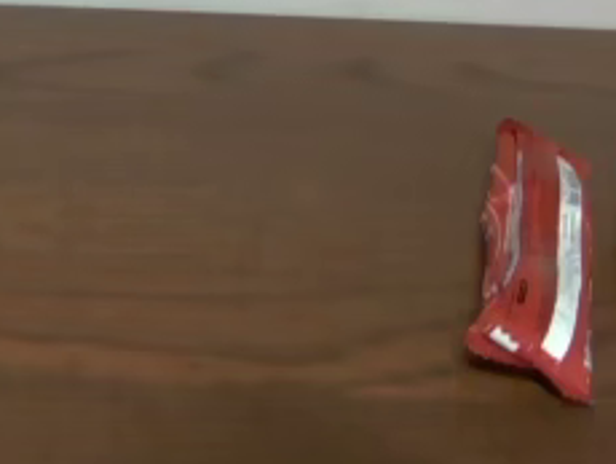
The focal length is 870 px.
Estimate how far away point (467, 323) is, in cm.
35.6
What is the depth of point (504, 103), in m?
0.517
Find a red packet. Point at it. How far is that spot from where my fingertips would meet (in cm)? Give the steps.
Where the fingertips would meet: pixel (180, 463), depth: about 9.5 cm
Red packet: pixel (526, 333), depth: about 32.0 cm
Ahead = object depth - fingertip depth = 32.0 - 9.5 = 22.5 cm
Right of the fingertips: about 12.7 cm
Down from the fingertips: about 3.5 cm
Straight-line distance = sqrt(ahead^2 + right^2 + down^2) = sqrt(22.5^2 + 12.7^2 + 3.5^2) = 26.1 cm
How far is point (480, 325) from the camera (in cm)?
32.2
